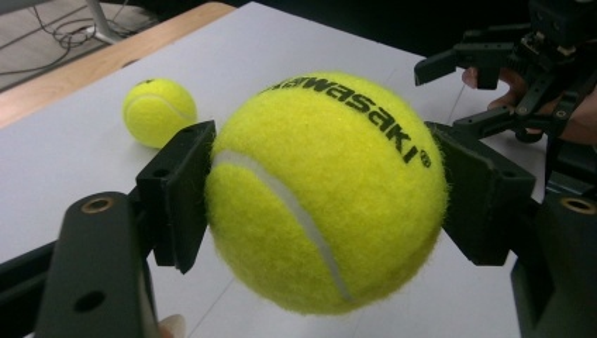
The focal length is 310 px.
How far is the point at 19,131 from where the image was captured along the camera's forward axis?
0.310 metres

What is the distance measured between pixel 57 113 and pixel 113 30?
176.7 centimetres

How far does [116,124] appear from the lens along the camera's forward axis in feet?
1.071

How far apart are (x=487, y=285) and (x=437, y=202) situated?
0.221m

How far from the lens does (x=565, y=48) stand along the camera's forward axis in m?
0.237

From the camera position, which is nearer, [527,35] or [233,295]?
[233,295]

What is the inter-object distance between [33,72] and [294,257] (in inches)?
78.23

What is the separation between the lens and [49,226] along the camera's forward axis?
0.801 ft

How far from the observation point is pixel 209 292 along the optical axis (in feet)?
0.716

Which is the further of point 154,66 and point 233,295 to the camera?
point 154,66

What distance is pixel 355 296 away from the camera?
6.4 cm

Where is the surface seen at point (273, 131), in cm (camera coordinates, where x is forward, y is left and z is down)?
(5.9, 0.5, -0.7)

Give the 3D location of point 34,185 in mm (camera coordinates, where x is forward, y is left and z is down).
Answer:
(269, 234, 15)

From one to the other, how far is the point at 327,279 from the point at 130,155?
29.5 cm

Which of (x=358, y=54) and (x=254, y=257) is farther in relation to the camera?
(x=358, y=54)

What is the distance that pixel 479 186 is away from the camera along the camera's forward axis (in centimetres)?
7.8

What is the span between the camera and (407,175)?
0.059m

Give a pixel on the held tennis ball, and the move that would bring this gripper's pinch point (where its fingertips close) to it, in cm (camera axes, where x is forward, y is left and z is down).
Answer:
(327, 190), offset (-5.3, -0.1, 0.9)
